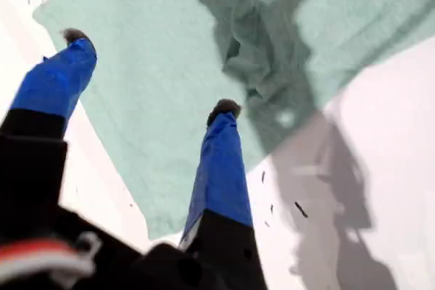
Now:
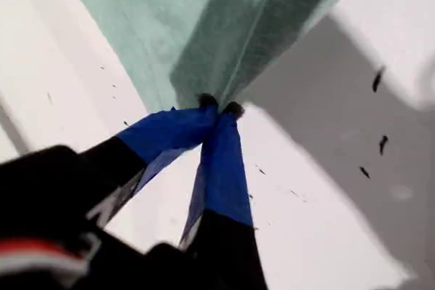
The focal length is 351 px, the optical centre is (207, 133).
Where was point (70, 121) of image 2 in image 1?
[80, 196]
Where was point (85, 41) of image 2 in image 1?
[98, 144]
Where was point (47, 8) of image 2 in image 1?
[73, 126]
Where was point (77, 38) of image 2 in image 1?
[92, 143]
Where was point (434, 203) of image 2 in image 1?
[294, 220]
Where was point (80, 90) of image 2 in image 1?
[91, 174]
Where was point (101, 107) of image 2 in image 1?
[105, 184]
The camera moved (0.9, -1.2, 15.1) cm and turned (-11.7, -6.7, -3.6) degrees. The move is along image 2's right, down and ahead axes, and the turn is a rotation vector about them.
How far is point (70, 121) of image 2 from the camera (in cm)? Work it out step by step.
Match in image 1: (80, 196)
Lens distortion: small
Without the rotation = (80, 196) rotated by (11.7, 6.7, 3.6) degrees = (125, 116)
Parallax in x = 125 − 70 = 55 px
Pixels from centre = 125 − 207 = -82 px
Depth = (focal length × move right − pixels from centre × move ahead) ÷ parallax = (351 × 0.9 − (-82) × 15.1) ÷ 55 = (315.9 − (-1238.2)) ÷ 55 = 1554.1 ÷ 55 = 28.3 cm
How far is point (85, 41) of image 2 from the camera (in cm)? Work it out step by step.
Match in image 1: (98, 144)
Lens distortion: small
Without the rotation = (98, 144) rotated by (11.7, 6.7, 3.6) degrees = (142, 67)
Parallax in x = 142 − 85 = 57 px
Pixels from centre = 142 − 207 = -65 px
Depth = (focal length × move right − pixels from centre × move ahead) ÷ parallax = (351 × 0.9 − (-65) × 15.1) ÷ 57 = (315.9 − (-981.5)) ÷ 57 = 1297.4 ÷ 57 = 22.8 cm
